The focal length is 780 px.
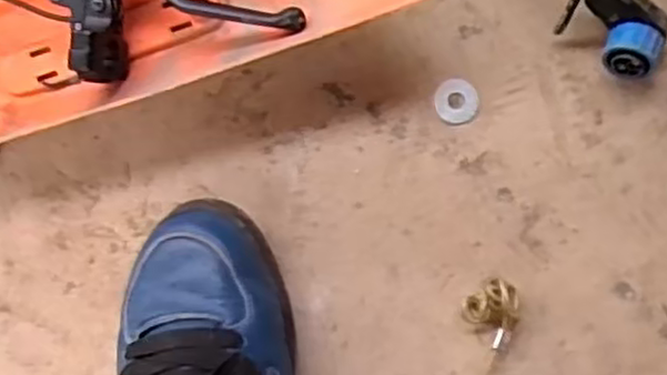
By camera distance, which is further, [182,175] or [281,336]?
[182,175]

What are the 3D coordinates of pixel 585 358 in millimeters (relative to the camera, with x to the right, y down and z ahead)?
(156, 106, 499)

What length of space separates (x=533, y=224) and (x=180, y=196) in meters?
0.226

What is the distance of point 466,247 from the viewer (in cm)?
49.1

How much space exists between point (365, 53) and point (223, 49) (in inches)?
3.56

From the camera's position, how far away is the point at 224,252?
17.76 inches

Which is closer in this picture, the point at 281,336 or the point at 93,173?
the point at 281,336

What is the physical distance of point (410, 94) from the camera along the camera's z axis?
49.8 cm

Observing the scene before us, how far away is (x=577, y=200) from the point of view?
49.2 cm

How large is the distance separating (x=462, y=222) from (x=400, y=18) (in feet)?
0.438

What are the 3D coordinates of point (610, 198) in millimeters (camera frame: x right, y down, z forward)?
(171, 6, 492)

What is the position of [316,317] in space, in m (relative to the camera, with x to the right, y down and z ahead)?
(-0.011, 0.083, 0.502)

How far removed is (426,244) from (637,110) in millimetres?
153

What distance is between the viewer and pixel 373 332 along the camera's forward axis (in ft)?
1.618

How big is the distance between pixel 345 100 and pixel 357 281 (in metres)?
0.117

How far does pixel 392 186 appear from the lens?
499mm

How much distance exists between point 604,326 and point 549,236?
0.066 m

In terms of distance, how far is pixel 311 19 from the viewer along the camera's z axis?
0.464 metres

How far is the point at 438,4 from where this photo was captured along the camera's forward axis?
1.619 ft

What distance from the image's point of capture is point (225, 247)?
0.453m
